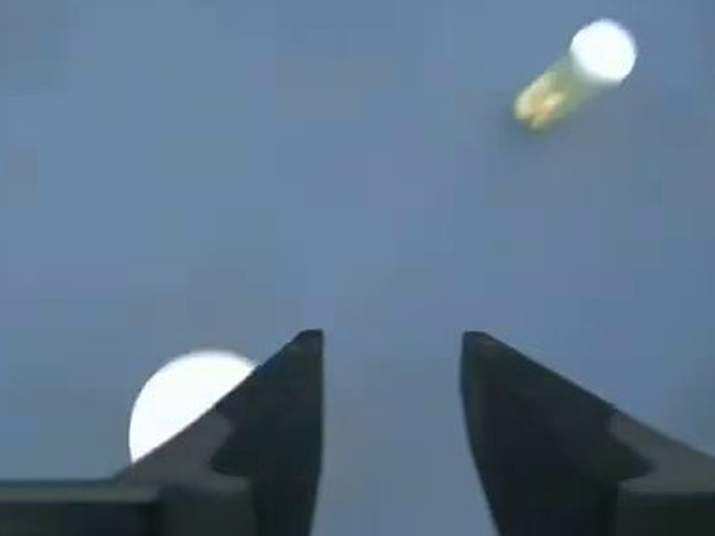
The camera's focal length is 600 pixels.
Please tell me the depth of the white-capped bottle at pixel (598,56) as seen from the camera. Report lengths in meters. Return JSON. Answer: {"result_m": 0.255}
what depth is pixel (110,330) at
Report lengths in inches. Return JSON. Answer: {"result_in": 9.3}
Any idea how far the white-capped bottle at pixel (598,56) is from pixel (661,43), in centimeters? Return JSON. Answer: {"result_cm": 12.7}
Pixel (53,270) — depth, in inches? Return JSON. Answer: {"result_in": 9.2}
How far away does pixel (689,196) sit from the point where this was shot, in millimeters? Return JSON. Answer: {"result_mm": 334}
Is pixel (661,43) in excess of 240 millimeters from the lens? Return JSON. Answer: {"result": true}
